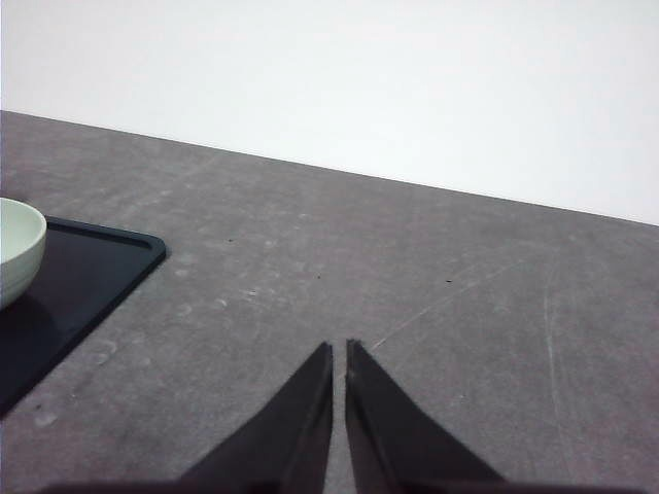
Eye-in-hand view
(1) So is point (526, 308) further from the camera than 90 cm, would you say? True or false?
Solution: False
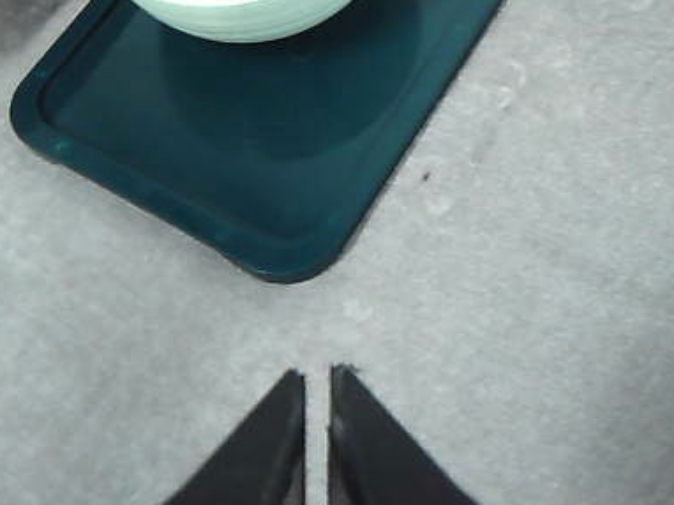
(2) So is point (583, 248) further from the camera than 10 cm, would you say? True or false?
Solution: True
